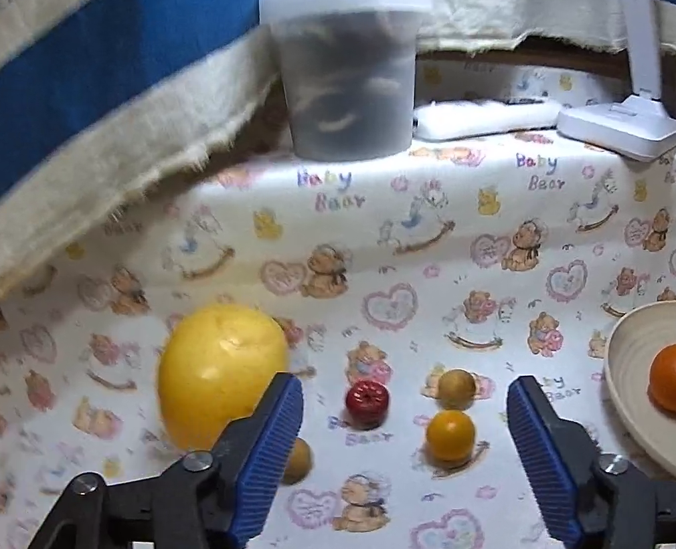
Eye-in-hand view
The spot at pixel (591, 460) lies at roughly 7 cm from the camera.
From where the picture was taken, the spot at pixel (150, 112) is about 18 cm away.
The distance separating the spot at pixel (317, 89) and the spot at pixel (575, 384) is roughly 25 cm.
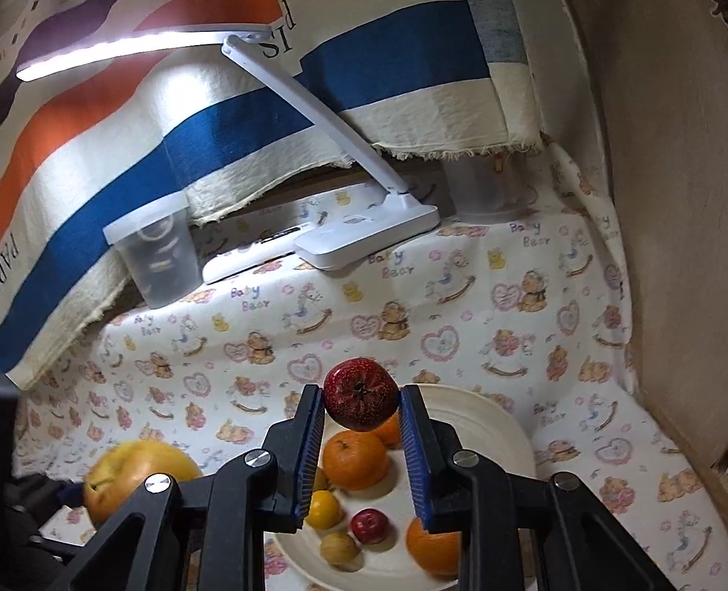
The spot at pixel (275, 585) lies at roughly 16 cm from the camera.
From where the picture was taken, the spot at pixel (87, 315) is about 30 cm away.
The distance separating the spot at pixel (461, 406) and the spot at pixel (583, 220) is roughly 21 cm.
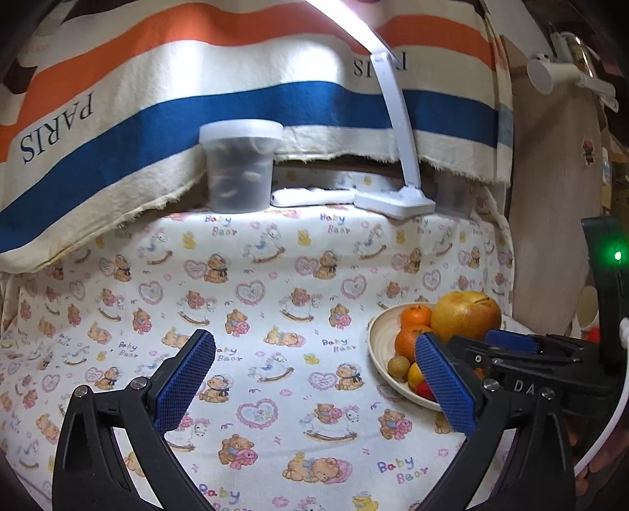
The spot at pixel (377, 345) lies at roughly 26 cm from the camera.
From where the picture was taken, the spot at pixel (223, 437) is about 15 cm away.
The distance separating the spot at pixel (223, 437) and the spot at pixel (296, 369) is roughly 11 cm.
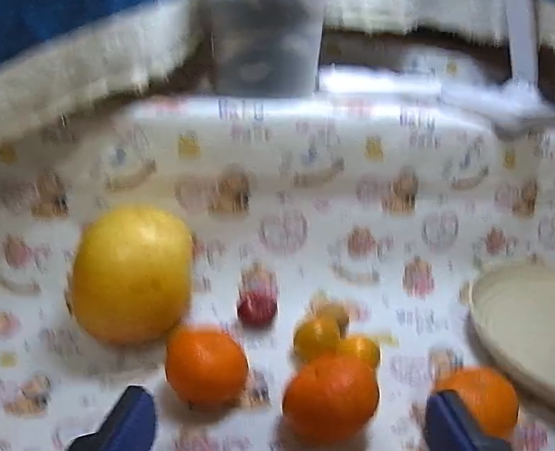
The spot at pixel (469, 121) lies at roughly 32 cm from the camera.
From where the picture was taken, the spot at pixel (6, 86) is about 21 cm away.
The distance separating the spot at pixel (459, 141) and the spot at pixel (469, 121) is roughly 2 cm.
